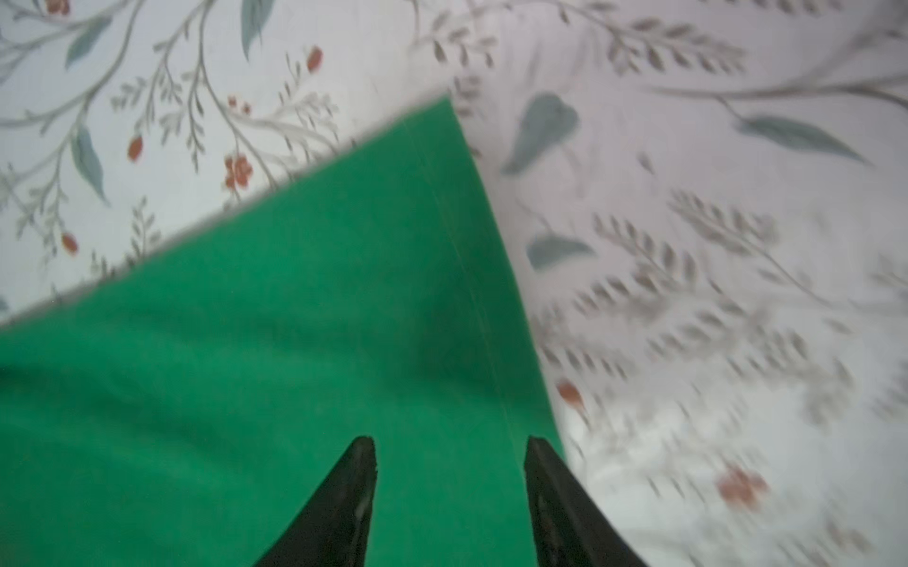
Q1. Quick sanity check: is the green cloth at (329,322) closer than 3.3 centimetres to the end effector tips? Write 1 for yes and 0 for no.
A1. 0

